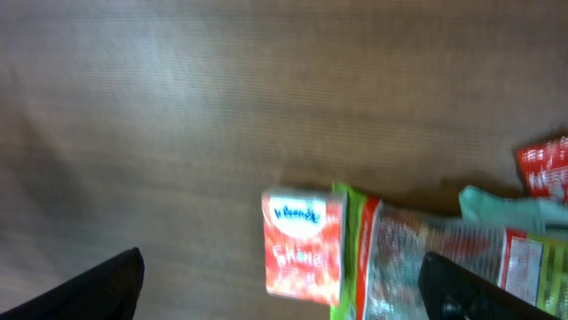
**Should the TCP slide left or right to align with the crinkled red snack packet seen at column 543, row 159?
A: right
B: left**
A

**How much further along its pointing direction must the tool tip go to reach the level of the crinkled red snack packet seen at column 543, row 159?
A: 6 in
B: 3 in
C: 1 in
D: 2 in**
B

